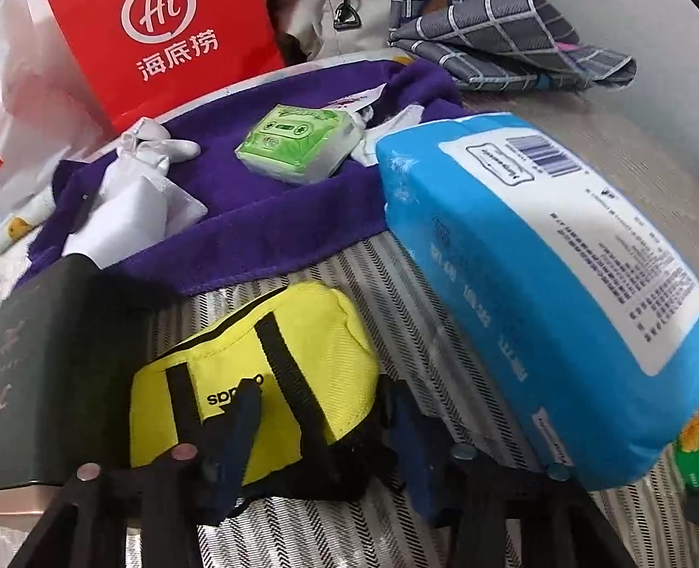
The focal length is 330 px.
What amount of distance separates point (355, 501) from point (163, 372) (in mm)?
93

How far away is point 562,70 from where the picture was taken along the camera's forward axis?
218 millimetres

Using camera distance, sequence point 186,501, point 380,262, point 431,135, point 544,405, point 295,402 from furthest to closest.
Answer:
point 380,262 > point 431,135 > point 295,402 > point 544,405 > point 186,501

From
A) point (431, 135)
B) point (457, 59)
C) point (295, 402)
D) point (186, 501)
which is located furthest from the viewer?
point (457, 59)

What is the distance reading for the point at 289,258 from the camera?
16.6cm

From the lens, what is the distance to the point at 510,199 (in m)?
0.102

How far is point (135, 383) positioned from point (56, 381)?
0.041 m

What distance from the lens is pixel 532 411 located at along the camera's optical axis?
9.5 centimetres

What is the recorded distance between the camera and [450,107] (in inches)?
7.88

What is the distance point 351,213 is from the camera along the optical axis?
0.540 ft

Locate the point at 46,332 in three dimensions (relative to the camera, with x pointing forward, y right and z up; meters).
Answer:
(0.088, -0.117, -0.017)

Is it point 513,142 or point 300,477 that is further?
point 513,142

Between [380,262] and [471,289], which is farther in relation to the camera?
[380,262]

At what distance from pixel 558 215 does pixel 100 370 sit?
18.0 centimetres

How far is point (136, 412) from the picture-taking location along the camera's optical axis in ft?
0.351

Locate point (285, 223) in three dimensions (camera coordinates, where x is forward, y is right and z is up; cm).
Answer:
(15.4, -3.0, 2.9)

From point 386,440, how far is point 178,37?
0.414 m

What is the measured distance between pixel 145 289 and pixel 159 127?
192 millimetres

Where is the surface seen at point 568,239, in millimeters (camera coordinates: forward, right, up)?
(88, 70, 15)

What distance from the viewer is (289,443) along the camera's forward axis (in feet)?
0.336

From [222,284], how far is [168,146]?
0.168 m

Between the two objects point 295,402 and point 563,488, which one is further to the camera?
point 295,402

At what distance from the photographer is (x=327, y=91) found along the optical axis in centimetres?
28.3
